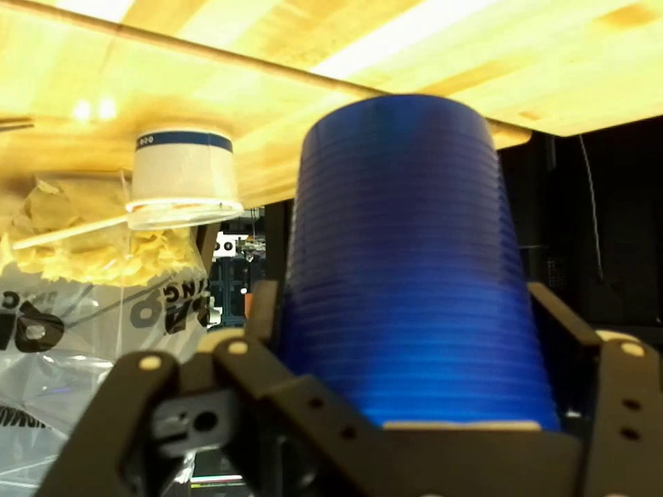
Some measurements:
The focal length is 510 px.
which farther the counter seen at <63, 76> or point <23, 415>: Point <23, 415>
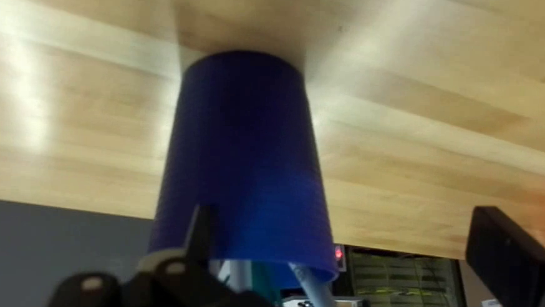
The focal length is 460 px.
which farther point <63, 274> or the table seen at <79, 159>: Point <63, 274>
